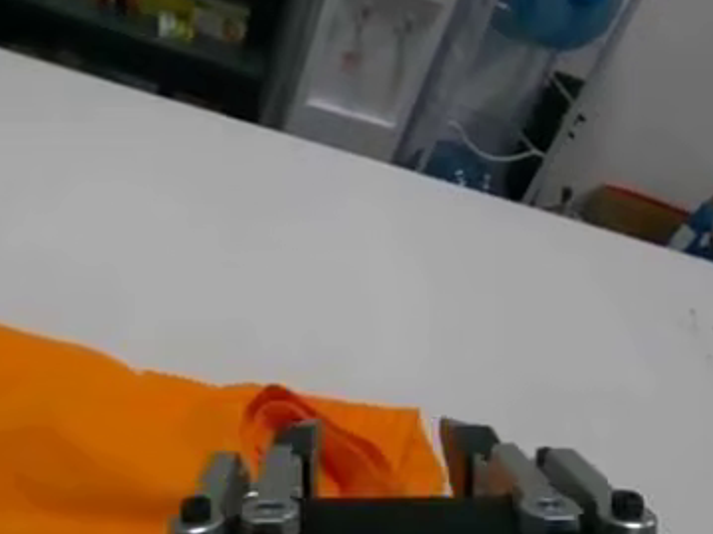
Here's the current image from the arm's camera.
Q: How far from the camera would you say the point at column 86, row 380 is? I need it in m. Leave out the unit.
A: 0.305
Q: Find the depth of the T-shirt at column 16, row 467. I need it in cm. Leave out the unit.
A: 25.7
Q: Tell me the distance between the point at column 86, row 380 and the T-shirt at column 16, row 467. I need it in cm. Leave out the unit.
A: 5.6
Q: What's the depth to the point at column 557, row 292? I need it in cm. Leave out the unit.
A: 57.6
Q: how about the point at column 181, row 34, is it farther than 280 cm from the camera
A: no
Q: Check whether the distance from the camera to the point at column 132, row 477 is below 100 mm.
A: no
